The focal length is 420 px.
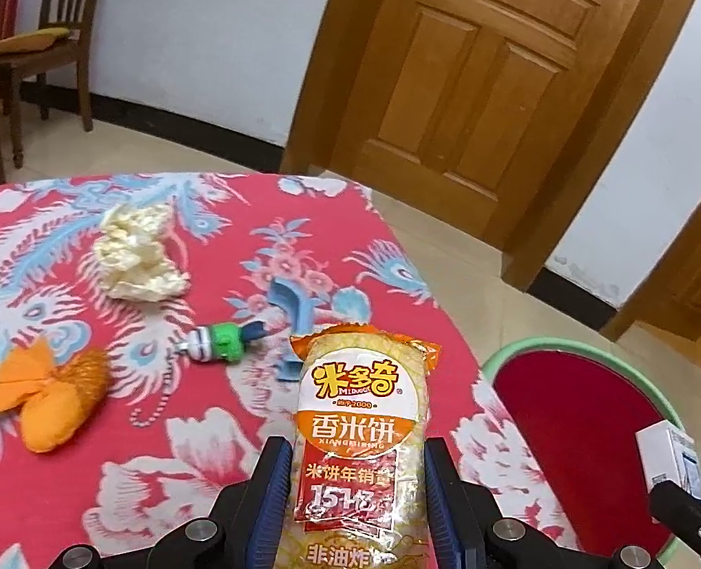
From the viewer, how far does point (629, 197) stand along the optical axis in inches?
44.48

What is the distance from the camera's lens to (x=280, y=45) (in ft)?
4.09

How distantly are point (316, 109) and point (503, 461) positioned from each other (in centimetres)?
131.8

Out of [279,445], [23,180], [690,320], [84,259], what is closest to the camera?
[279,445]

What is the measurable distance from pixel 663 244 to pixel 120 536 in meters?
1.56

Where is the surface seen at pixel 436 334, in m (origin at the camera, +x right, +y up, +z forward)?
(0.061, -0.035, 0.295)

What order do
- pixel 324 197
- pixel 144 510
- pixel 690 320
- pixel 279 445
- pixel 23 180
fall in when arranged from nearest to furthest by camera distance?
pixel 279 445 < pixel 144 510 < pixel 324 197 < pixel 23 180 < pixel 690 320

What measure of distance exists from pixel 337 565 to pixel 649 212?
1.46m

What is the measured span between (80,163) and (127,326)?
147.9 centimetres

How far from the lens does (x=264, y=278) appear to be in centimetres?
28.7

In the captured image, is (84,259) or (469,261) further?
(469,261)

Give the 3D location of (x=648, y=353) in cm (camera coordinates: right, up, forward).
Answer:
(125.0, -24.9, 145.2)

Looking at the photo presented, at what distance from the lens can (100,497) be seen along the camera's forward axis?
149 mm

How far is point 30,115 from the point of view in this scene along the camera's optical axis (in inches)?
59.89

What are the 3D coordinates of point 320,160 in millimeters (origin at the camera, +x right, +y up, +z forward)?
(-113, 469, 1557)

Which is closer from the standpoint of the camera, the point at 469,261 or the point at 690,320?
the point at 469,261

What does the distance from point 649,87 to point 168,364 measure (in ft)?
4.45

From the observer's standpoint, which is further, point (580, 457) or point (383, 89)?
point (383, 89)

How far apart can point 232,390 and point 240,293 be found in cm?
7.6

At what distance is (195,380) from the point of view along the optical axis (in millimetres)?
212

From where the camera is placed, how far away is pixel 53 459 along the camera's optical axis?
0.499ft

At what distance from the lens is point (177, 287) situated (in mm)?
241

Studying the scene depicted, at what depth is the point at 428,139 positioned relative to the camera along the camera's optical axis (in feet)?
4.87
